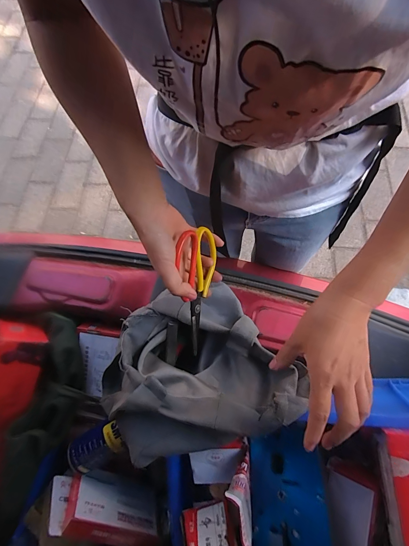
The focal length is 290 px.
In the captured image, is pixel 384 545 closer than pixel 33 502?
Yes

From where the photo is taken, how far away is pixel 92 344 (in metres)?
0.587

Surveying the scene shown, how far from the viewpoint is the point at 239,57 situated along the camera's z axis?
0.181m

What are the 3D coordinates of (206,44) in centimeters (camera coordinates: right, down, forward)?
(0.1, -13.9, 17.8)

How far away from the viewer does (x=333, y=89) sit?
7.18 inches

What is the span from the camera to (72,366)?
1.879 feet

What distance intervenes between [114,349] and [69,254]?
9.90 inches

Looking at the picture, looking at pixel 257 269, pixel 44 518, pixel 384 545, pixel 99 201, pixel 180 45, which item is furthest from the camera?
pixel 99 201

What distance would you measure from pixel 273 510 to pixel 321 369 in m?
0.290

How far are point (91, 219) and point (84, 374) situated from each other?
0.963 m

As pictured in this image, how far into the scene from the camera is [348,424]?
0.902 feet

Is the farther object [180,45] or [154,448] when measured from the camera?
[154,448]

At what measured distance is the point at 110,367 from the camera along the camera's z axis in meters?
0.544

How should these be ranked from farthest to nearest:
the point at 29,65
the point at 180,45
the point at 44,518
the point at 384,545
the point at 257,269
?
1. the point at 29,65
2. the point at 257,269
3. the point at 44,518
4. the point at 384,545
5. the point at 180,45

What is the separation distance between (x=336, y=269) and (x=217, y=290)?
0.945 meters

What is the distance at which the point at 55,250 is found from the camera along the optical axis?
2.279 ft

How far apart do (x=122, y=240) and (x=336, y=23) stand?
1.223 meters

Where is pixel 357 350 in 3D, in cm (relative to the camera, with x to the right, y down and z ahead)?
(14.5, 7.4, 27.7)

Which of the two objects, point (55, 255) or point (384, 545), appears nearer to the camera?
point (384, 545)

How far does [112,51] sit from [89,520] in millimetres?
654

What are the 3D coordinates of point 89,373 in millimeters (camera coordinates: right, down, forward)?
(-232, 203, 589)

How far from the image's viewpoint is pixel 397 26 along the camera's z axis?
143 millimetres

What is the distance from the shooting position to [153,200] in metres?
0.313
